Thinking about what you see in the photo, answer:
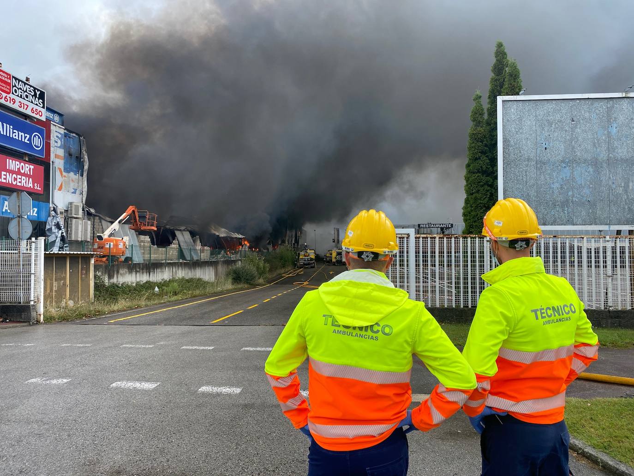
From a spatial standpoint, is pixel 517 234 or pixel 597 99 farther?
pixel 597 99

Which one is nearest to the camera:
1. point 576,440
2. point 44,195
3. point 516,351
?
point 516,351

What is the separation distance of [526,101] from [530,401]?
11.0 metres

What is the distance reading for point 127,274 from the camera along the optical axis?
63.3 ft

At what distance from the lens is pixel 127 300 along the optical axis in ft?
55.3

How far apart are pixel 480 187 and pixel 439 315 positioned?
8333mm

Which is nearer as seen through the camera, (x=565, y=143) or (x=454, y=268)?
(x=454, y=268)

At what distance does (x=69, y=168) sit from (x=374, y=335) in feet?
97.7

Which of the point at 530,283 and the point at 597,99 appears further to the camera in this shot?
the point at 597,99

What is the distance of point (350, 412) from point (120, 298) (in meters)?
17.5

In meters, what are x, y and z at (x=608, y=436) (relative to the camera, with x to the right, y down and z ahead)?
(2.49, 1.69, 3.45)

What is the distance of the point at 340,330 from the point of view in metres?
1.72

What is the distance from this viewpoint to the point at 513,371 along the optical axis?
1.90 meters

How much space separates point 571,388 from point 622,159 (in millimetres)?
8208

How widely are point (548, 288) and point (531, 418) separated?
0.61 meters

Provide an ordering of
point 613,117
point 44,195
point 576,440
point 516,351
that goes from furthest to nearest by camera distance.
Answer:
point 44,195 → point 613,117 → point 576,440 → point 516,351

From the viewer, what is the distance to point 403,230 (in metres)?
9.30

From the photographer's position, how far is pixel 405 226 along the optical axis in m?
22.4

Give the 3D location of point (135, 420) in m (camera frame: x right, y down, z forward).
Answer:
(-1.82, 1.84, 4.06)

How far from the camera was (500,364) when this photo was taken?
6.34 ft

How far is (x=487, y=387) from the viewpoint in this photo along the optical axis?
1.78 m

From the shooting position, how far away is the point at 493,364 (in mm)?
1785

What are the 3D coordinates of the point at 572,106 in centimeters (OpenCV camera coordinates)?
(672, -345, 1061)
